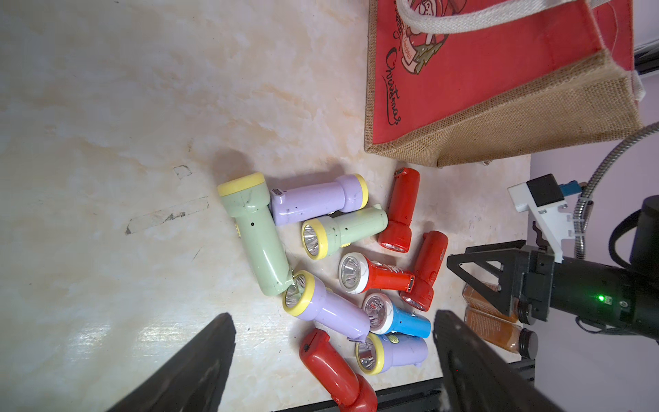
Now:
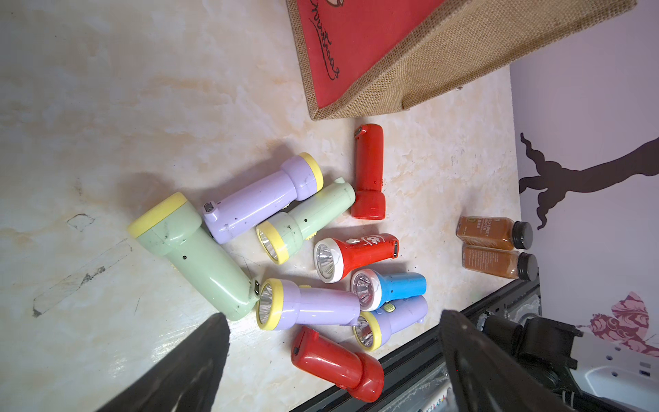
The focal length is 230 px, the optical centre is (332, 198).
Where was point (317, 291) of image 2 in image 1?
[338, 297]
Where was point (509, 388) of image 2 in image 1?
on the gripper
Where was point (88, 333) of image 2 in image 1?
[155, 263]
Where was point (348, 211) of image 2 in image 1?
[376, 236]
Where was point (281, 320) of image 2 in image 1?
[307, 310]
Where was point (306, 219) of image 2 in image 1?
[346, 228]
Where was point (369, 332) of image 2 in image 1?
[371, 355]
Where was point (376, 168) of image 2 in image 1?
[409, 206]
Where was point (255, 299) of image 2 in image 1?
[291, 282]
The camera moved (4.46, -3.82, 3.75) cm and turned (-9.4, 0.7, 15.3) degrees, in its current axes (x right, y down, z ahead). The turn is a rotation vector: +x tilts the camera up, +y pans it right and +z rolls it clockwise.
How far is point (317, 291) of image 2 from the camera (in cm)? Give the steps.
In image 1: (338, 297)
Lens distortion: small
Corrected for the turn = (338, 297) rotated by (9.4, -0.7, -15.3) degrees = (355, 251)
Disparity in y = 251 - 291 = -40 px
Pixels from centre = 251 - 198 = 53 px
Depth = (focal length * move down - pixels from centre * move ahead) / disparity = (230 * (-3.82) - 53 * 3.75) / (-40) = (-878.6 - 198.75) / (-40) = -1077.35 / (-40) = 26.9 cm
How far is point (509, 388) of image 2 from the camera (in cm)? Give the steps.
In image 1: it moves with the camera, so can't triangulate
Depth ~ 6.3 cm
